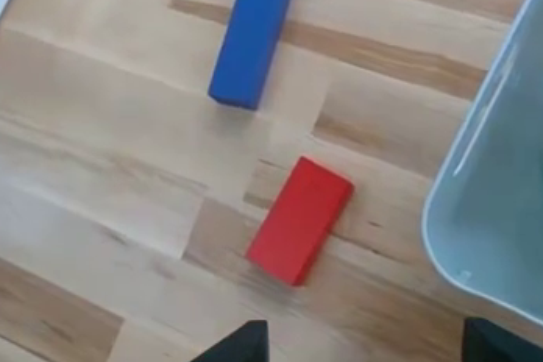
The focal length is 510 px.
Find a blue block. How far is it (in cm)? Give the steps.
Pixel: (248, 13)
Opposite edges: (227, 28), (276, 44)
Apparent size = √((276 − 227)² + (44 − 28)²) = 52 px
True size ≈ 2.8 cm
Depth = focal length × true size / apparent size = 510 × 2.8 / 52 = 27.5 cm
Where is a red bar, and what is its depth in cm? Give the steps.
Pixel: (300, 222)
Opposite edges: (270, 275), (329, 169)
Apparent size = √((329 − 270)² + (275 − 169)²) = 121 px
True size ≈ 6.2 cm
Depth = focal length × true size / apparent size = 510 × 6.2 / 121 = 26.1 cm
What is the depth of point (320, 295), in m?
0.269
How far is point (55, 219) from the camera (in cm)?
30.6
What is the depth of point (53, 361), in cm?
29.8
